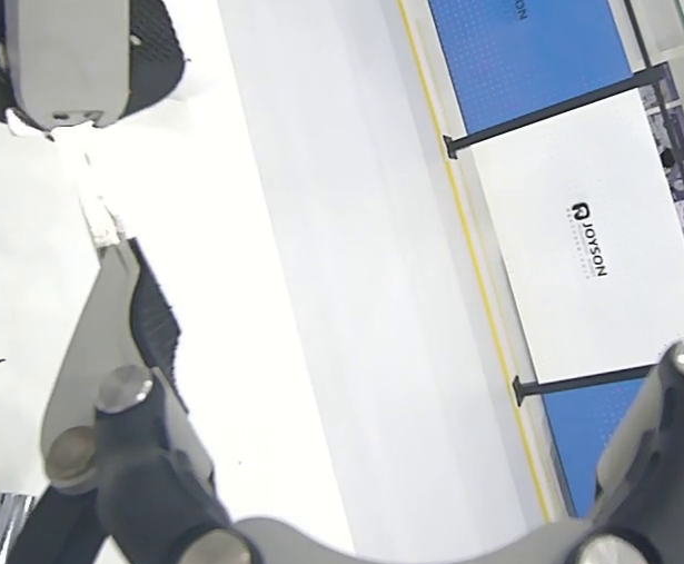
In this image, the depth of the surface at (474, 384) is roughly 2.49 m.
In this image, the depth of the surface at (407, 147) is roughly 2.49 m.
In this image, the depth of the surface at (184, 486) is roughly 0.08 m.
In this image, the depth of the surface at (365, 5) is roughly 2.44 m.
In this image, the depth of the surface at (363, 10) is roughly 2.40 m.
